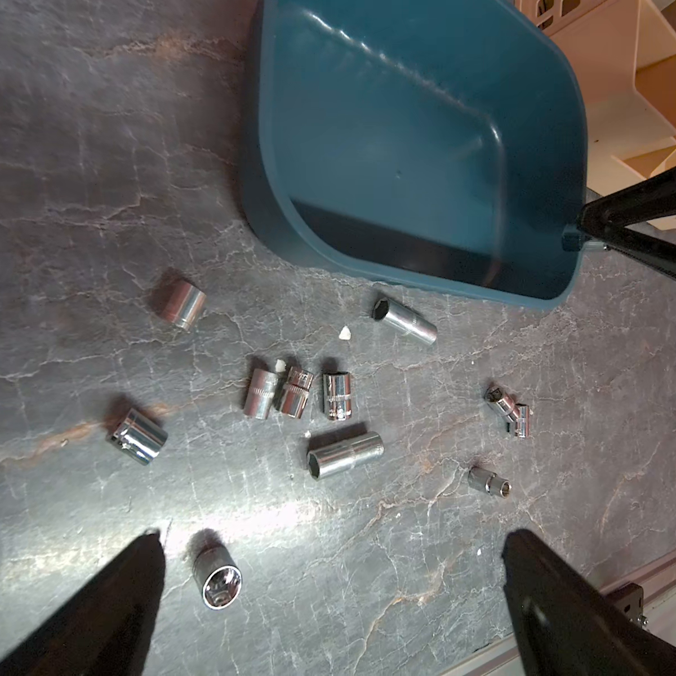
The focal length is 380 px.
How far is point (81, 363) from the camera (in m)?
0.170
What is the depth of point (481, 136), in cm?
30.4
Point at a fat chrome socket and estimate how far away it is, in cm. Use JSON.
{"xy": [136, 437], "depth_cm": 16.7}
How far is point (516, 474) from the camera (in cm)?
34.4
